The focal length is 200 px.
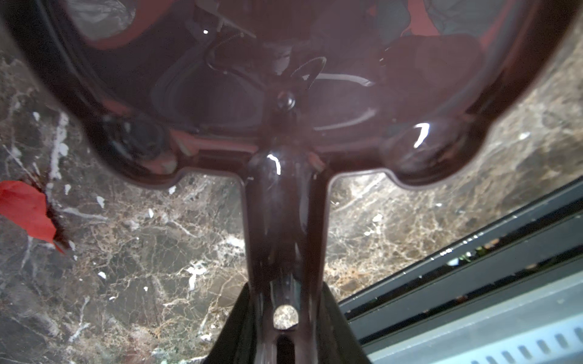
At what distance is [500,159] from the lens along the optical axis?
104mm

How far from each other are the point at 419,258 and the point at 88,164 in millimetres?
219

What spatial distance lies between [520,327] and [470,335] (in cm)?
3.0

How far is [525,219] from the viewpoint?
0.115 m

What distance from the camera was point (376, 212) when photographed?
0.401 feet

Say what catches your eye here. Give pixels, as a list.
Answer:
- dark brown dustpan [284,79]
- red scrap [26,211]

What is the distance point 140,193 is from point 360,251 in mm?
149

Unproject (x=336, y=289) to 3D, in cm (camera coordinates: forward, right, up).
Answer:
(14.8, 3.7, -7.7)

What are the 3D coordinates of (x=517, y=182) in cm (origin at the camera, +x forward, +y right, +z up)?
(10.7, 12.2, -0.3)

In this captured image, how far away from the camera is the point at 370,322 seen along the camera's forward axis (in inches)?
6.18

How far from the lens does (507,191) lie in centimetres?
11.0

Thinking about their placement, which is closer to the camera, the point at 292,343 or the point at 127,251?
the point at 292,343

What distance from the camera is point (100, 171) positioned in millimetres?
131

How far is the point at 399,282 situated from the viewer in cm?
14.0

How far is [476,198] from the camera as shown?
0.371 ft

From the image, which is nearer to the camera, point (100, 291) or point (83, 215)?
point (83, 215)

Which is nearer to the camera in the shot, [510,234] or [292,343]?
[292,343]

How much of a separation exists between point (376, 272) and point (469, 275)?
2.28 inches
